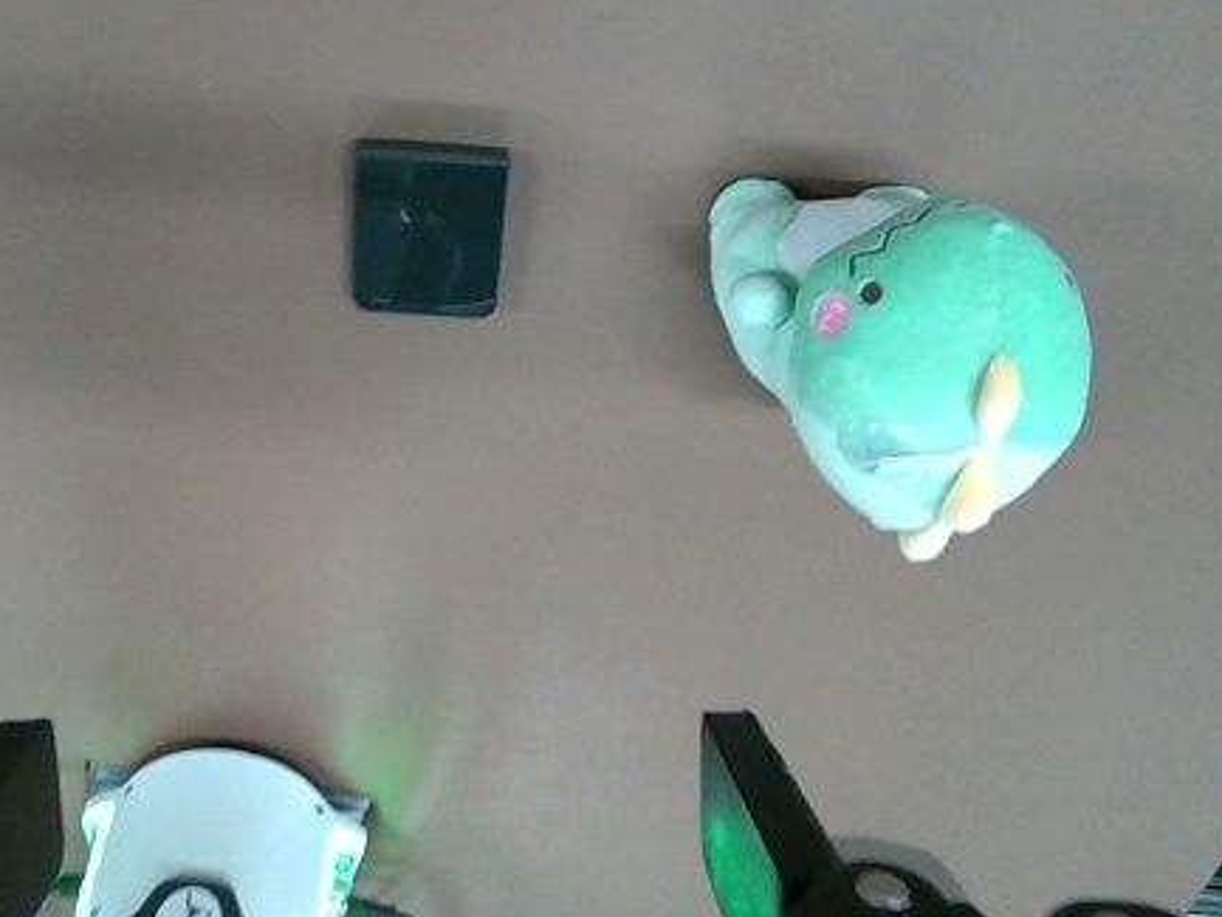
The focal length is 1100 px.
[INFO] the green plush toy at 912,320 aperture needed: 11 cm.
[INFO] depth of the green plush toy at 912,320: 37 cm.
